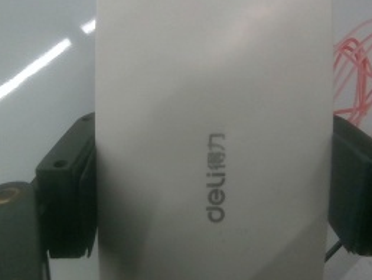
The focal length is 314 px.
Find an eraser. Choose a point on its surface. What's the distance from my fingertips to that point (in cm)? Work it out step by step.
Where the fingertips would meet: at (204, 132), depth ≈ 11.4 cm
Eraser: at (214, 111), depth ≈ 8.1 cm
Ahead = object depth - fingertip depth = 8.1 - 11.4 = -3.3 cm
Right of the fingertips ≈ 0.0 cm
Down from the fingertips ≈ -0.7 cm
Total distance = √(ahead² + right² + down²) = √((-3.3)² + 0.0² + (-0.7)²) = 3.4 cm
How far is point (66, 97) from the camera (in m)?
0.135
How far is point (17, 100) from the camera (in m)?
0.128
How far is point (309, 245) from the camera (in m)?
0.083
